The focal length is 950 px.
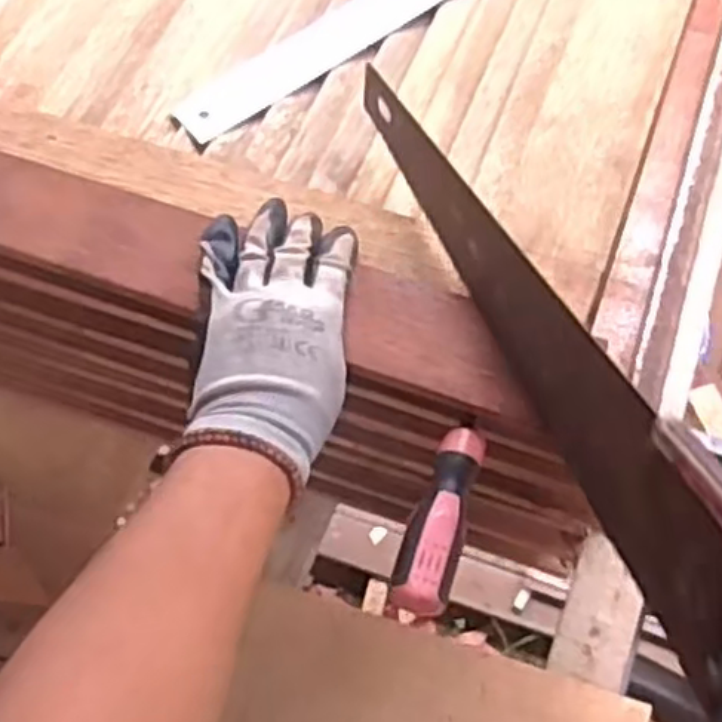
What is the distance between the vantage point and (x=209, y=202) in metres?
0.594

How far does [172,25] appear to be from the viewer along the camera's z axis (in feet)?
2.263

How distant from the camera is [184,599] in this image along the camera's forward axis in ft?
1.200

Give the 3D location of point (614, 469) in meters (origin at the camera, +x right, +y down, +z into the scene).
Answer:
(0.121, 0.051, 0.453)

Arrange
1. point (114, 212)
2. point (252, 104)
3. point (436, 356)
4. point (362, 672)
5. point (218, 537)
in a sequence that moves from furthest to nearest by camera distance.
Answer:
point (362, 672), point (252, 104), point (114, 212), point (436, 356), point (218, 537)

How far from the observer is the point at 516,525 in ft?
2.386

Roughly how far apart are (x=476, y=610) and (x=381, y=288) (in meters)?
1.413

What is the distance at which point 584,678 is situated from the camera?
112.1cm

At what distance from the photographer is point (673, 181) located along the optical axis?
25.09 inches

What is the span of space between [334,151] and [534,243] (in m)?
0.150

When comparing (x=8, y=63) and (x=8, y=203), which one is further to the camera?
(x=8, y=63)

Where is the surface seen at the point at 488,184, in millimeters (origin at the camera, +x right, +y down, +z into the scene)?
(81, -112, 604)

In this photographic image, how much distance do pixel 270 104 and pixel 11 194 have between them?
7.14 inches

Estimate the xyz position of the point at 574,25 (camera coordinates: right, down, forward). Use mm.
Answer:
(148, -233, 663)

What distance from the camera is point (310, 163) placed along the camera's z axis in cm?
62.5

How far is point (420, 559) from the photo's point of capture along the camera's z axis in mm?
481

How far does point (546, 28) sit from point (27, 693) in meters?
0.553

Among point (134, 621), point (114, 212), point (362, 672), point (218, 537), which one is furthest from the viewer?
point (362, 672)

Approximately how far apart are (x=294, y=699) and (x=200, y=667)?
31.29 inches

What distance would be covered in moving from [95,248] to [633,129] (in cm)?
34.5

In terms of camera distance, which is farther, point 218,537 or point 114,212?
point 114,212

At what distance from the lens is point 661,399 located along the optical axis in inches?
22.17
